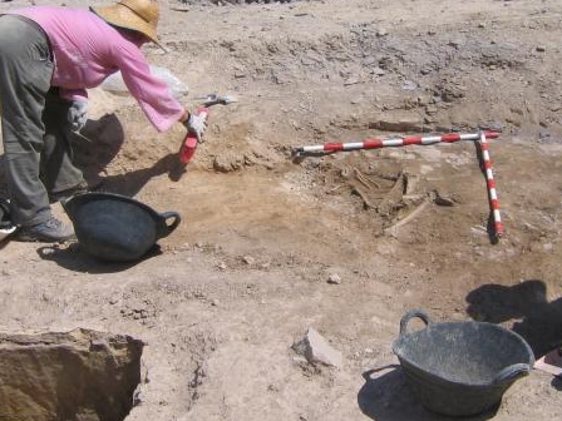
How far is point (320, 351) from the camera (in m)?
4.004
